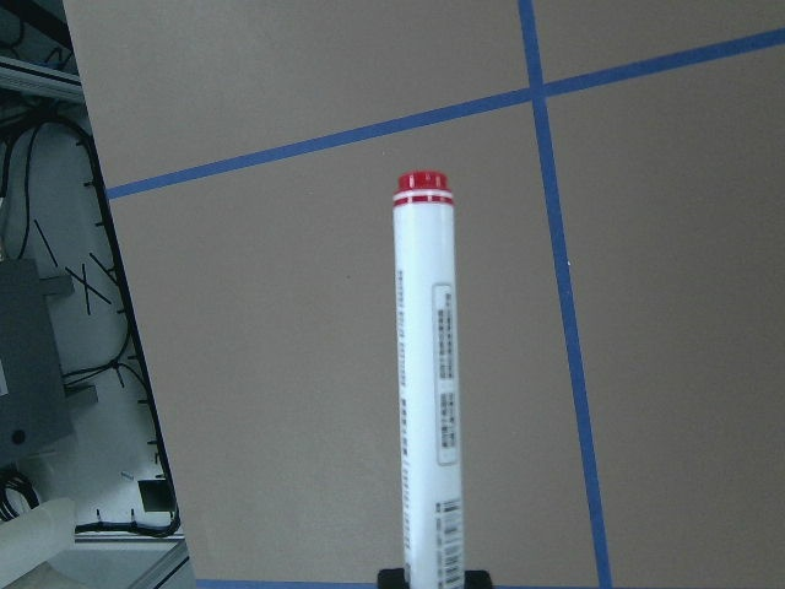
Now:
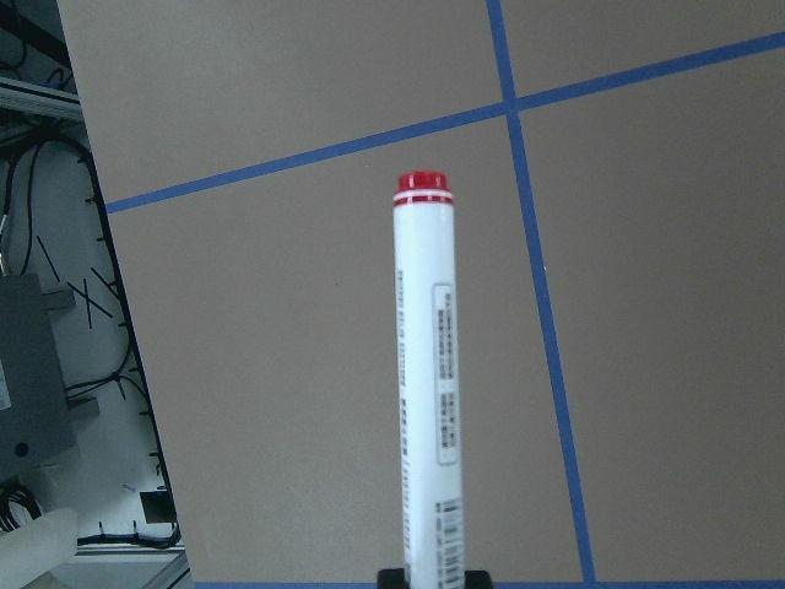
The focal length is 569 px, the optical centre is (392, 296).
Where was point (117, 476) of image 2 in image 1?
[115, 464]
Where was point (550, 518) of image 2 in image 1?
[566, 521]
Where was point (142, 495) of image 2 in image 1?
[141, 483]
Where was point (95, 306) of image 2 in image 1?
[93, 292]
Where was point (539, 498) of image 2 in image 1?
[555, 501]
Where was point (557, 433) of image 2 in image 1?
[576, 435]
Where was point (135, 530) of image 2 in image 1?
[133, 519]
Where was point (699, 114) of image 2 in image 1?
[737, 104]
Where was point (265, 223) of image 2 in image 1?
[274, 212]
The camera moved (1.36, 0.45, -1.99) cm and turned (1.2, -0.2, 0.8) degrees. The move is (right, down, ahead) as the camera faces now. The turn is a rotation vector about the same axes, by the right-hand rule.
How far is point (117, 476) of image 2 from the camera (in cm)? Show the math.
In image 1: (115, 464)
Lens distortion: small
With the camera's turn undone = (115, 464) rotated by (-1.2, 0.2, -0.8) degrees = (118, 481)
Disparity in y = 481 - 476 = 5 px, too small to triangulate
Estimated depth ≈ 149.0 cm
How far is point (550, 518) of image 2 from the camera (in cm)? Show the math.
In image 1: (566, 521)
Lens distortion: small
With the camera's turn undone = (566, 521) rotated by (-1.2, 0.2, -0.8) degrees = (573, 533)
Disparity in x = 573 - 550 = 23 px
Pixels from centre = 573 - 392 = 181 px
Depth = (focal length × move right - pixels from centre × move ahead) / disparity = (569 × 1.36 - 181 × (-1.99)) / 23 = (773.84 - (-360.19)) / 23 = 1134.03 / 23 = 49.3 cm
